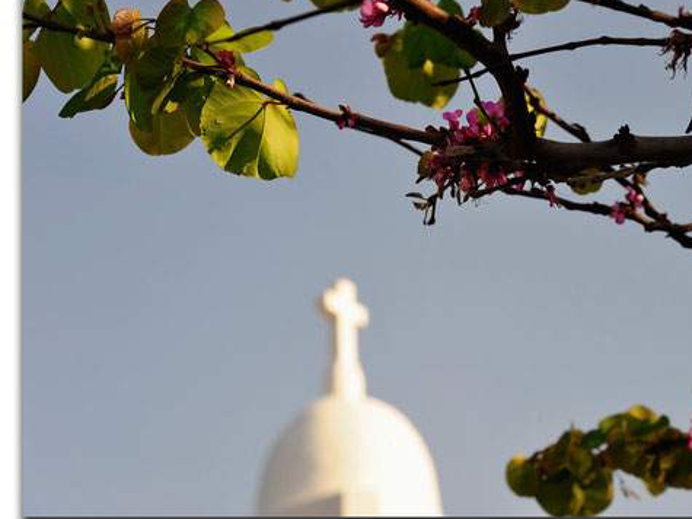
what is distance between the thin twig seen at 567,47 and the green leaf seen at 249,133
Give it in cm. 25.9 centimetres
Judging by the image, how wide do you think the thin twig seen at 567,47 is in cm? 0.4 centimetres
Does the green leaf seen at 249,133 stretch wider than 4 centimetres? yep
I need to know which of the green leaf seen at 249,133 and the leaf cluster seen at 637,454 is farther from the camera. the leaf cluster
